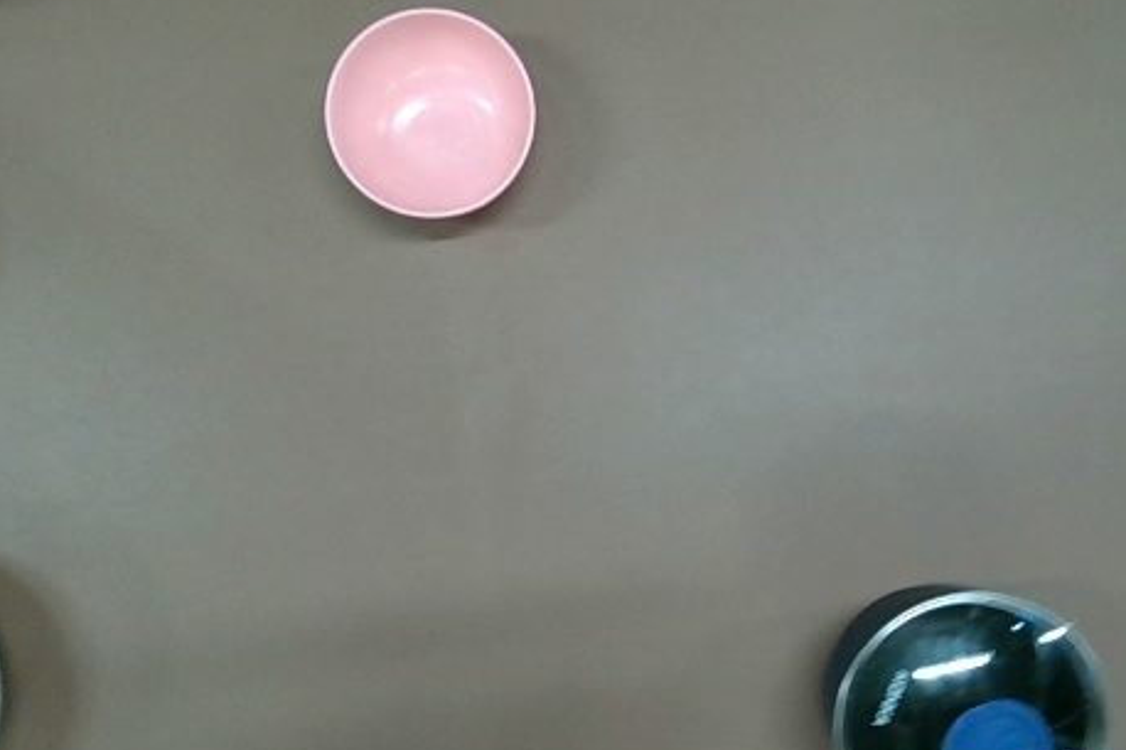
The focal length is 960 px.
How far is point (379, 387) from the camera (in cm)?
66.5
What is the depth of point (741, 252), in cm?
66.2
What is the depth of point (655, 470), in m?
0.667
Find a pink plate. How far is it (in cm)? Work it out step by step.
Position in the image: (429, 114)
Opposite edges: (325, 113), (534, 113)
Size in pixels = 534 − 325 = 209 px
Physical size ≈ 13.8 cm
Depth = focal length × physical size / size in pixels = 960 × 13.8 / 209 = 63.4 cm
